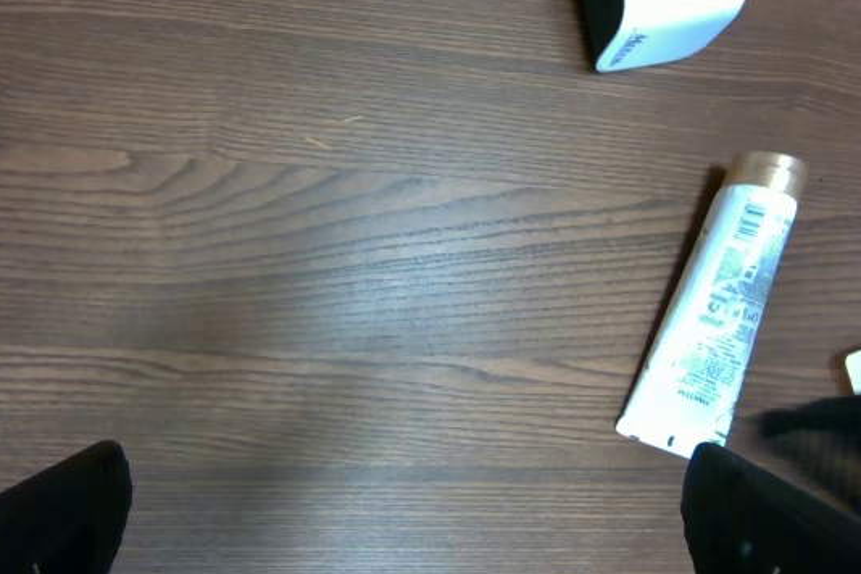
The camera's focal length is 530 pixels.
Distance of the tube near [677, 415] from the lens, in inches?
~13.9 inches

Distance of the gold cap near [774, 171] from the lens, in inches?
~13.8 inches

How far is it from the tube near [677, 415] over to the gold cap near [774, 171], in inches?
~7.0 inches

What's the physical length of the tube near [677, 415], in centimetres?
~21.5 centimetres

